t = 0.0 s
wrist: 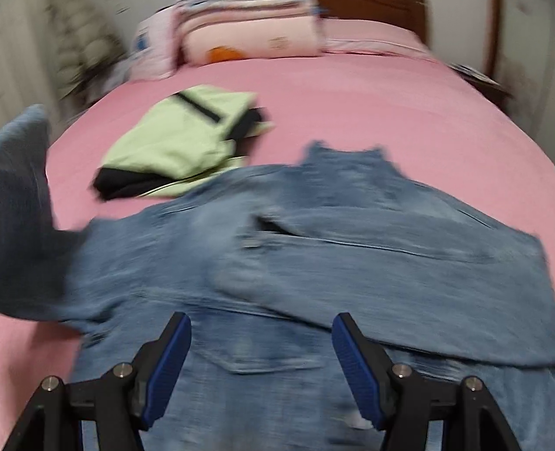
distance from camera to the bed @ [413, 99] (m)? 0.655
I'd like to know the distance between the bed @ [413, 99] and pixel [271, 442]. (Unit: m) 0.841
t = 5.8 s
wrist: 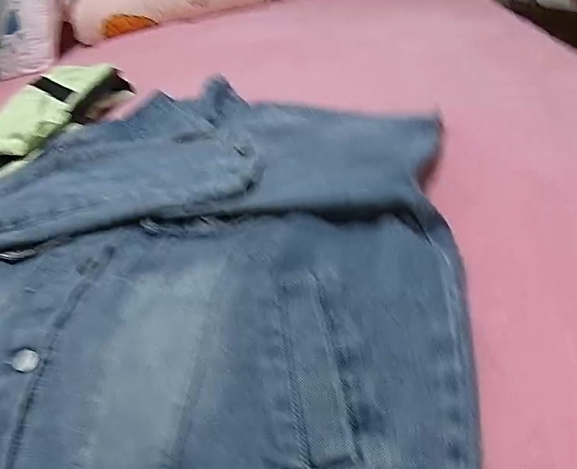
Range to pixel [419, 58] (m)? 0.723
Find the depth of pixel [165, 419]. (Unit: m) 0.221
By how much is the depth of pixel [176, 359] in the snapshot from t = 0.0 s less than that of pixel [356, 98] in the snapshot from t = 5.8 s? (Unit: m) 0.500
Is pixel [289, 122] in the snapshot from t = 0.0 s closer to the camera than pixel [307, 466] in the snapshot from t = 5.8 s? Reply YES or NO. NO
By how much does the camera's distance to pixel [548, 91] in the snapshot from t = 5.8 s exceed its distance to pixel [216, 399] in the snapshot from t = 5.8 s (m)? 0.352
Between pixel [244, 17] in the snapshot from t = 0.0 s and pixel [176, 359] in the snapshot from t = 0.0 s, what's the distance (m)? 1.304
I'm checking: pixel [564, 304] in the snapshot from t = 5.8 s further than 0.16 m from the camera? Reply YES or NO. YES
